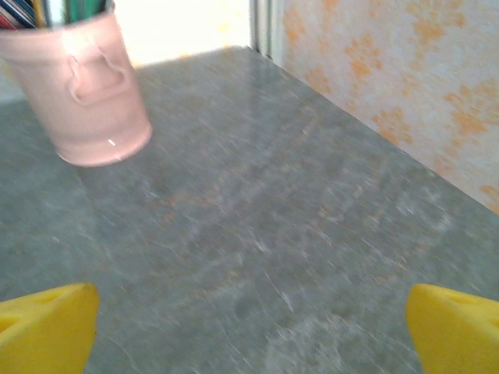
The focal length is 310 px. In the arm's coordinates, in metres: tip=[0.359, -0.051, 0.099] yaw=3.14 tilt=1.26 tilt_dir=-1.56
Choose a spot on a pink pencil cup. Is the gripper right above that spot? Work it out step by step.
Pink pencil cup: at (82, 93)
Where the gripper would land: below the image
Gap right in the image ≈ -0.131 m
Gap up in the image ≈ 0.174 m
Image right, in the arm's axes = (cos(yaw), sin(yaw)) = (cos(3.14), sin(3.14)) = (-1.000, 0.002)
Image up, in the arm's axes = (-sin(yaw), cos(yaw)) = (-0.002, -1.000)
Move = gap right × image right + gap up × image up = -0.131 × (-1.000, 0.002) + 0.174 × (-0.002, -1.000) = (0.131, -0.174) m
New position = tip + move = (0.359, -0.051) + (0.131, -0.174) = (0.490, -0.225) m
Distance to move = √(0.131² + (-0.174)²) = 0.218 m
Lined up (within 0.02 m)? 0.218 ≥ 0.02, so no
